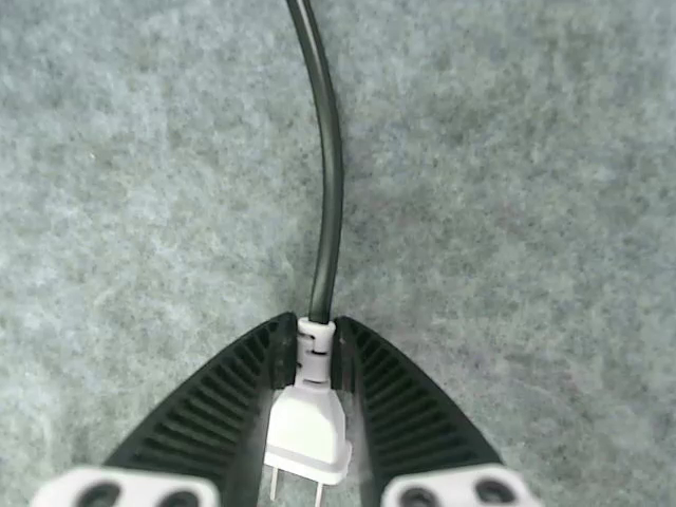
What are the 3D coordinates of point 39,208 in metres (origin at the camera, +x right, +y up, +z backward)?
(-0.078, 0.011, -0.120)

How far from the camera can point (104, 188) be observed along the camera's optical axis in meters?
0.119

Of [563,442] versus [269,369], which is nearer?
[269,369]

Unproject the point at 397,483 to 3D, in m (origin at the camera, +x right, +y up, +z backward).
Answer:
(0.007, -0.035, -0.074)

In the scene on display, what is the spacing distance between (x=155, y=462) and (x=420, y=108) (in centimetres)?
9.2

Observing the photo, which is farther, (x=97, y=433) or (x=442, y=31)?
(x=97, y=433)

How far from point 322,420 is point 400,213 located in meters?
0.055

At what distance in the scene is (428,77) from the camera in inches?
4.46

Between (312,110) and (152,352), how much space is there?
75mm

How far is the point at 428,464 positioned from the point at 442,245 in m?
0.056

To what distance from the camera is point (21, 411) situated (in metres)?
0.130

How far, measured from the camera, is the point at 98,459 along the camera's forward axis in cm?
13.3

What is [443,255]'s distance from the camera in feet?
0.396

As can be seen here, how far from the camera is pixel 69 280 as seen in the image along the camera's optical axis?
0.405 ft

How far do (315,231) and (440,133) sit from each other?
0.039m

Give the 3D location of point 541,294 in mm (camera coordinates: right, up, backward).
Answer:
(49, -10, -122)

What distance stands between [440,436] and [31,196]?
0.369 feet

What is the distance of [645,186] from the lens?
0.118 meters

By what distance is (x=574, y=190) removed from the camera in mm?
118

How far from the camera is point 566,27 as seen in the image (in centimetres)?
11.1
